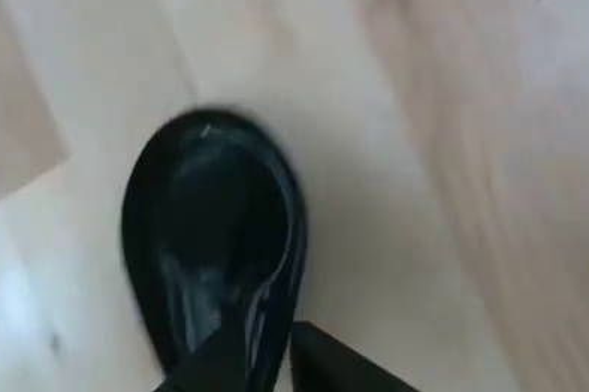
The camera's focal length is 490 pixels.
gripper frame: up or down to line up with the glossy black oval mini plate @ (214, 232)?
up
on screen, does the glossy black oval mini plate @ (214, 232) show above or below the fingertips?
above
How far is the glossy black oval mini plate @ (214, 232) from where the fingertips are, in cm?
3.1 centimeters
